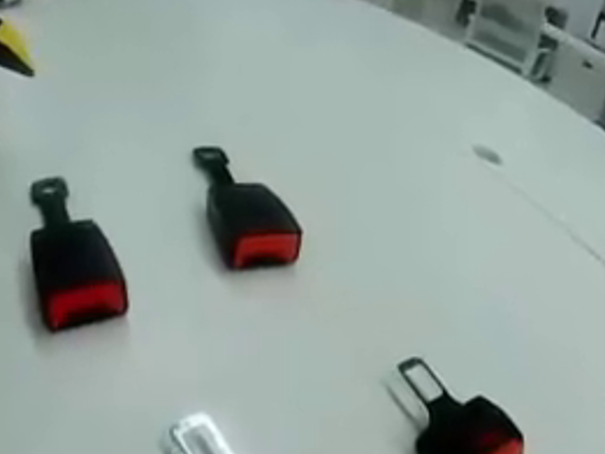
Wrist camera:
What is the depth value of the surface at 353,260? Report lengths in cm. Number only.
39
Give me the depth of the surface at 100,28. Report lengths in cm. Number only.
73
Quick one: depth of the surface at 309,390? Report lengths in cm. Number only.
28
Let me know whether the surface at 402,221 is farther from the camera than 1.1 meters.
no
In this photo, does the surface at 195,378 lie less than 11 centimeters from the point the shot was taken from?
no
